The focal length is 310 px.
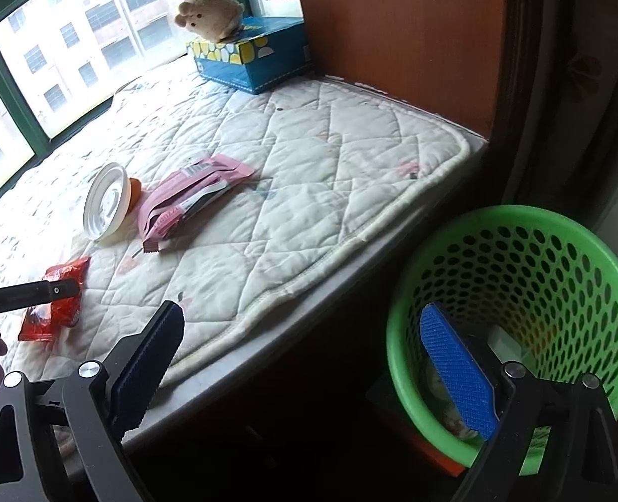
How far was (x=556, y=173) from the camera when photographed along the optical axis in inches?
19.21

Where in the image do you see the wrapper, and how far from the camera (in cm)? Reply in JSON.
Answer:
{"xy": [69, 311], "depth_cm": 23.0}

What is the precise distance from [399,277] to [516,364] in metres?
0.215

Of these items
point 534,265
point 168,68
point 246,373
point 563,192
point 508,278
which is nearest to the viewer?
point 246,373

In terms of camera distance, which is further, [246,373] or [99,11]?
[99,11]

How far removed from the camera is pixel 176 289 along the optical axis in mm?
240

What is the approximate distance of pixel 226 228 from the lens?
26.9cm

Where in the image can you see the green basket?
(601,272)

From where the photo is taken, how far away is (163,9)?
553 mm

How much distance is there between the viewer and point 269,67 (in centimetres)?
39.6

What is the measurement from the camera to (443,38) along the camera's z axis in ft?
0.761

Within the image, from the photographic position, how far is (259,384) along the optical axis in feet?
0.749

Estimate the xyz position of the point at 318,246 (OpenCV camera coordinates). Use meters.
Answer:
(0.008, -0.003, 0.239)

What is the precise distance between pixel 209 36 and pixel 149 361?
47.2cm

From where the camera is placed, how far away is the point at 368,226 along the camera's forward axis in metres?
0.240

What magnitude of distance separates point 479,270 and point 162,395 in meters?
0.361

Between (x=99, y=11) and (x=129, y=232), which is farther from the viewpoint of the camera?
(x=99, y=11)

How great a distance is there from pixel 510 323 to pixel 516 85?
336 mm

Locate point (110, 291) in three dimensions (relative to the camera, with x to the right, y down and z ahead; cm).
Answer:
(-19.0, 4.4, 25.4)
